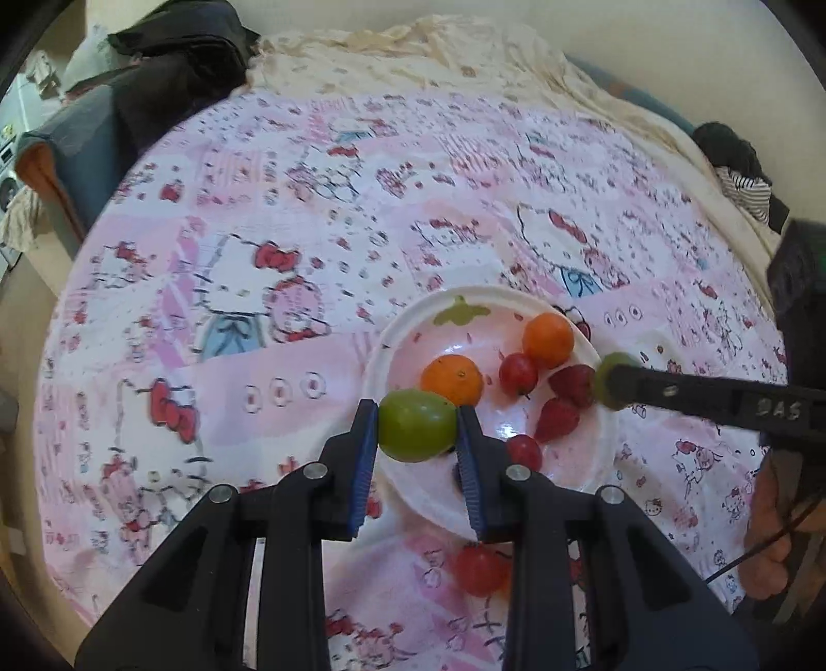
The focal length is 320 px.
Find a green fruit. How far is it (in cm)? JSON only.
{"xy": [417, 422], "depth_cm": 11.2}
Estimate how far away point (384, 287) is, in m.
0.25
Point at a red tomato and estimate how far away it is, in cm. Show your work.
Position in the image: (517, 371)
Endpoints: (515, 353), (521, 395)
Size in the image = √((521 - 515)² + (395 - 353)²) = 42 px
Physical size ≈ 3.1 cm
Distance from the camera = focal length · physical size / size in the image = 320 · 3.1 / 42 = 23.6 cm
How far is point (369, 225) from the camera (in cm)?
29.6
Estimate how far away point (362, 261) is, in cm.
26.6
